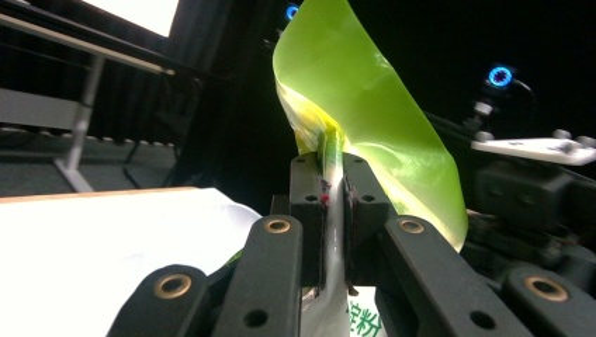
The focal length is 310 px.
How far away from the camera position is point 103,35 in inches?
40.08

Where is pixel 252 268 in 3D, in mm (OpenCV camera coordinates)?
(-9, 20, 60)

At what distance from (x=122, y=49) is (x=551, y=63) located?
1.438 m

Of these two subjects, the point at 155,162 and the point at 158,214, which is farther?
the point at 155,162

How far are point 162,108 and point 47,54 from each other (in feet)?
2.720

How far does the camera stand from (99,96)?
77.93 inches

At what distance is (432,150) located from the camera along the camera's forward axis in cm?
16.0

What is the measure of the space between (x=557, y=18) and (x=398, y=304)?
1271 millimetres

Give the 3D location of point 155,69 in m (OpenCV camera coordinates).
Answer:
(-0.586, -0.408, 1.246)

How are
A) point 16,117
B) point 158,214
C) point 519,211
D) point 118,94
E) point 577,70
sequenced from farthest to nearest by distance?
point 118,94 → point 16,117 → point 577,70 → point 158,214 → point 519,211

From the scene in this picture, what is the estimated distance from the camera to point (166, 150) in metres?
2.419

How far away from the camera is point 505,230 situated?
0.624 feet

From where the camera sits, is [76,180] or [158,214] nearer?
[158,214]

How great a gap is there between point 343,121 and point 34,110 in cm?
175.6

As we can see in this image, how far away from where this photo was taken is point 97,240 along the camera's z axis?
36.9 centimetres

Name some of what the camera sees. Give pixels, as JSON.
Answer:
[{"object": "green film", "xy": [373, 118]}]

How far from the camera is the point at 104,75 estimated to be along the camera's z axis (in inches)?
76.42

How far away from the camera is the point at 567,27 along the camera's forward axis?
36.69 inches
